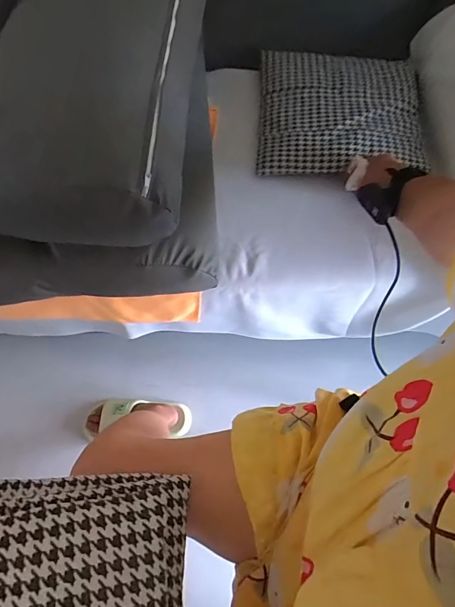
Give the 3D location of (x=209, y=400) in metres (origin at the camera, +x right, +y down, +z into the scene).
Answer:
(-0.048, 0.268, 1.011)

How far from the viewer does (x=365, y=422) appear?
286mm

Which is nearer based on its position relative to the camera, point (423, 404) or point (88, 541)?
point (423, 404)

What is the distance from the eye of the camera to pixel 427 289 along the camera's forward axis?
0.723 metres

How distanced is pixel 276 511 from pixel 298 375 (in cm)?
66.3

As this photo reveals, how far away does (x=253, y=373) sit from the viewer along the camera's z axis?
40.32 inches

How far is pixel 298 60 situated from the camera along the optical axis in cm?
88.3

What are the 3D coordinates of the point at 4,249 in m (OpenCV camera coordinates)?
(-0.321, -0.078, 0.528)

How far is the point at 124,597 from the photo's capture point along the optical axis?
0.933 ft

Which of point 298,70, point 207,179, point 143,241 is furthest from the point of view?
point 298,70

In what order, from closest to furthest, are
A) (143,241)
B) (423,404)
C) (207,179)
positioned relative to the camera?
(423,404) → (143,241) → (207,179)

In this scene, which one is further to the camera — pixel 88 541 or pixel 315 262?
pixel 315 262

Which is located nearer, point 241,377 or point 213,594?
point 213,594

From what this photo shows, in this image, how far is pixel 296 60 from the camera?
882 millimetres

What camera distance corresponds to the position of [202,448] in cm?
47.7

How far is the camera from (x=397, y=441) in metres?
0.250

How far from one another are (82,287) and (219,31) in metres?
0.625

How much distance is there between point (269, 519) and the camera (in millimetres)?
396

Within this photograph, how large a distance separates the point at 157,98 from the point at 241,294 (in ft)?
1.225

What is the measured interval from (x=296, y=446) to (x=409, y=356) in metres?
0.591

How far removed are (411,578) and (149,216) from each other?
1.301ft

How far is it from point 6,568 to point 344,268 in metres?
0.648

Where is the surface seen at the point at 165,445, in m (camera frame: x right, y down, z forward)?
(-0.084, 0.193, 0.499)
